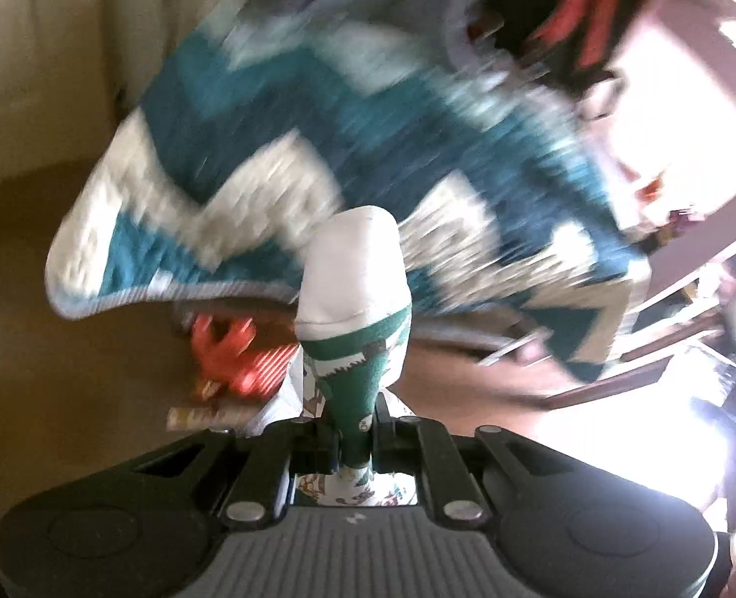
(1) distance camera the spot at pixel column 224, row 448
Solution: Close to 3in.
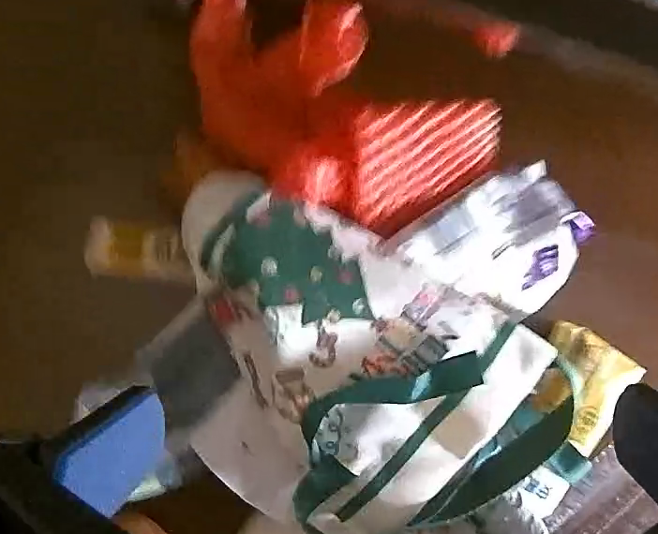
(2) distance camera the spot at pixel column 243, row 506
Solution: Close to 16in.
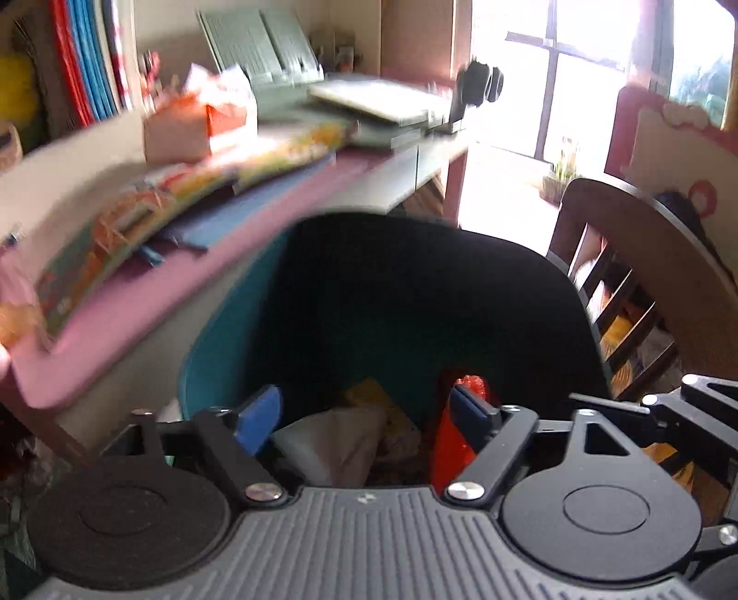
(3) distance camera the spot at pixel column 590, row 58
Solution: Close to 63in.
